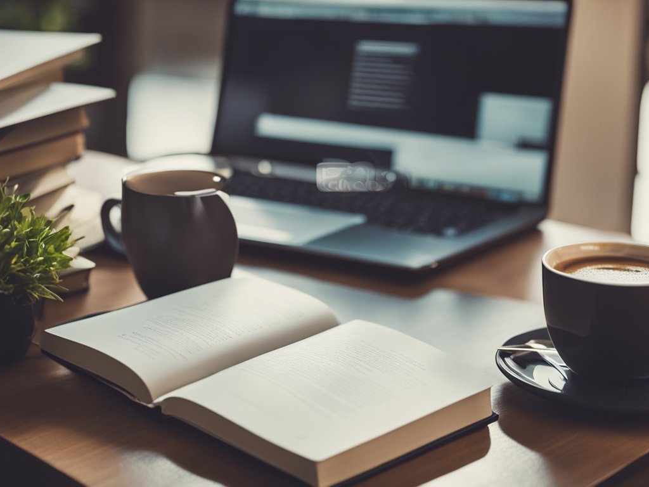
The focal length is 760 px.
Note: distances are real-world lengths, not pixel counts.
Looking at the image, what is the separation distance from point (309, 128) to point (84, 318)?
600mm

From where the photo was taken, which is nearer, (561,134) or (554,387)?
(554,387)

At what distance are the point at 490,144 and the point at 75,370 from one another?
627mm

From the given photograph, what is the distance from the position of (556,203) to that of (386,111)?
3.94 ft

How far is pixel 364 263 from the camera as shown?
0.79m

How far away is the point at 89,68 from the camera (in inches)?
138

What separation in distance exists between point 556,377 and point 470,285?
0.23 meters

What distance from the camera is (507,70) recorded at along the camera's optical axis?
3.25ft

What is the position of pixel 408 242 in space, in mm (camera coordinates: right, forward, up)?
(93, 841, 1)

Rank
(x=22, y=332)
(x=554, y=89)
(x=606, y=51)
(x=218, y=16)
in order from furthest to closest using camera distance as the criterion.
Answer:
(x=218, y=16), (x=606, y=51), (x=554, y=89), (x=22, y=332)

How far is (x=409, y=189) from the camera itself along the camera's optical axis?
40.9 inches

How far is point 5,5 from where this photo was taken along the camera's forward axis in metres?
3.02

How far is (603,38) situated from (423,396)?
1870 mm

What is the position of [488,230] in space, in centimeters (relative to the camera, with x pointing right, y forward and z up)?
(19, 89, 2)

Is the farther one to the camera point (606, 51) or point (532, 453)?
point (606, 51)

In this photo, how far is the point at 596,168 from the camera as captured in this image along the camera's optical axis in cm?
214

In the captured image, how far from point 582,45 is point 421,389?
6.10ft

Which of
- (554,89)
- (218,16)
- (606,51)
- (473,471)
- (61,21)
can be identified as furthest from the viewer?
(218,16)

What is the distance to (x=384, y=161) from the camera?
42.4 inches

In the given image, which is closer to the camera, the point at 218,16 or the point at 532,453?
the point at 532,453

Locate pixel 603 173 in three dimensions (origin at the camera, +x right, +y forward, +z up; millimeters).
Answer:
(792, 2135, 199)

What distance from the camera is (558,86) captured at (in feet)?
3.14

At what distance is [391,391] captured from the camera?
0.48 metres
